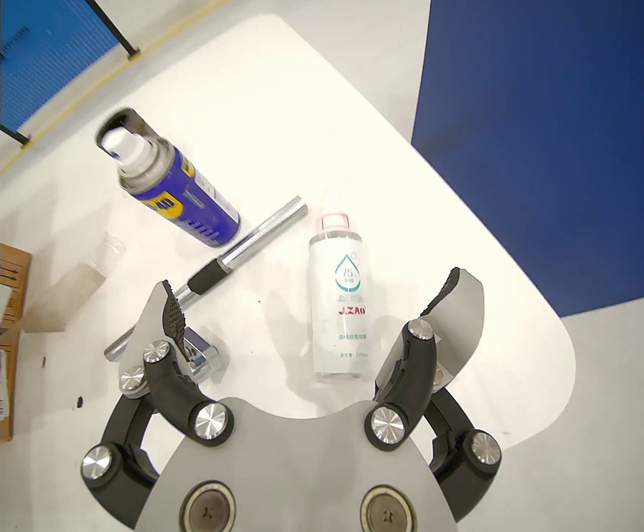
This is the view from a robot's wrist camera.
Judging from the image, how far is the surface at (66, 296) from the surface at (63, 36)? Answer: 274.6 cm
Please compare the surface at (207, 71) and the surface at (63, 36) and say which is nearer to the camera. Answer: The surface at (207, 71)
How far away from the viewer does the surface at (335, 366) sit? Answer: 16.4 cm
From the camera, how far is the surface at (351, 196)? Answer: 21.5 cm
